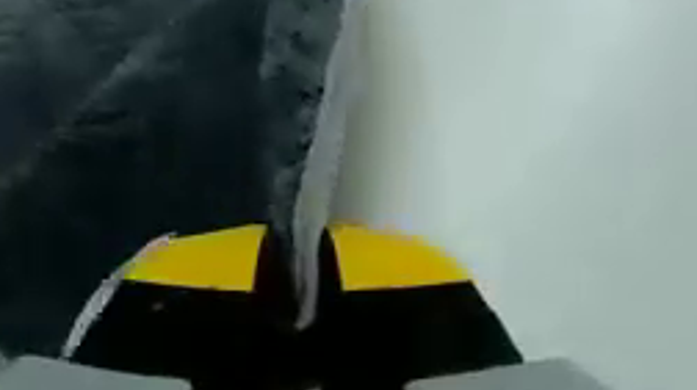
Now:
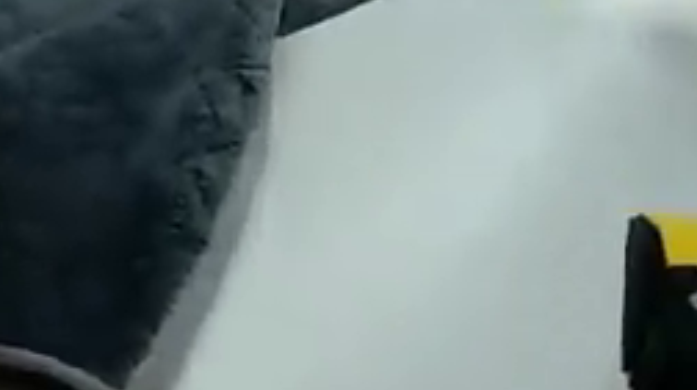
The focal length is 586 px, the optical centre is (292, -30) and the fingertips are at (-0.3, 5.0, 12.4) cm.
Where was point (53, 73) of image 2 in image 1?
[195, 55]
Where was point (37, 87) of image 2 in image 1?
[182, 74]
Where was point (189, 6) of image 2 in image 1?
out of view
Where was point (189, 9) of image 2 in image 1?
out of view
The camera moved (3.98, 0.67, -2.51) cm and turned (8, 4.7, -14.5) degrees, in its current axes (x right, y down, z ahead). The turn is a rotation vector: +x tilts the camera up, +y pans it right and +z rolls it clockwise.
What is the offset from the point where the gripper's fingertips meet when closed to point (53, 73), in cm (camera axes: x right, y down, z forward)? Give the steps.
Same point in image 1: (195, 55)
Lens distortion: too large to triangulate
Depth by eye ≈ 25.4 cm
Right of the camera ≈ -11.1 cm
Down from the camera ≈ 4.8 cm
Offset = (right, down, depth) - fingertips = (-11.1, 4.8, 25.4) - (-0.3, 5.0, 12.4) = (-10.8, -0.2, 13.0) cm
Between the fingers? no
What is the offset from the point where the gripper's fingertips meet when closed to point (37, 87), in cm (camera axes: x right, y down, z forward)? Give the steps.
Same point in image 1: (182, 74)
Lens distortion: too large to triangulate
Depth by eye ≈ 24.3 cm
Right of the camera ≈ -11.5 cm
Down from the camera ≈ 5.3 cm
Offset = (right, down, depth) - fingertips = (-11.5, 5.3, 24.3) - (-0.3, 5.0, 12.4) = (-11.2, 0.3, 11.9) cm
Between the fingers? no
